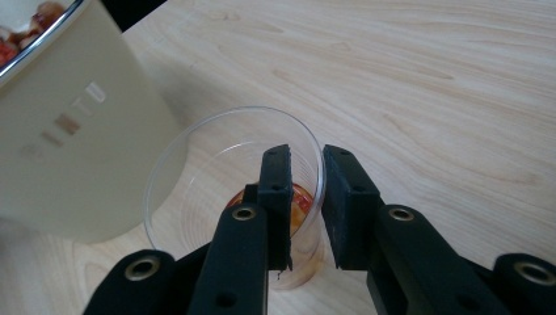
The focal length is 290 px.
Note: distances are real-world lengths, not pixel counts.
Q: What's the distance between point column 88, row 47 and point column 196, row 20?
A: Estimated: 25.7 cm.
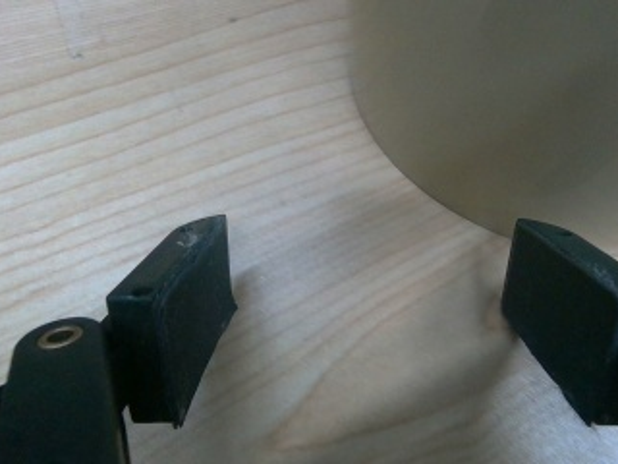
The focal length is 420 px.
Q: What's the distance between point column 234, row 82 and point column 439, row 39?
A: Estimated: 7.7 cm.
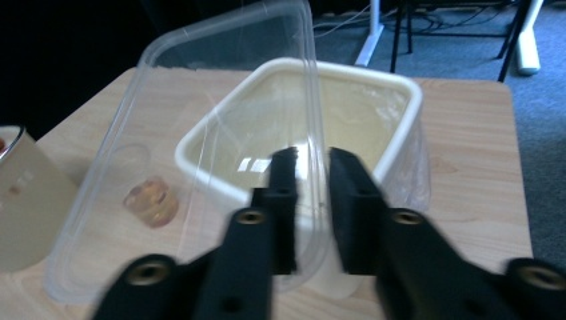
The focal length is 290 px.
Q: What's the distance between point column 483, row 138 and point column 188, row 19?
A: Estimated: 160.2 cm.
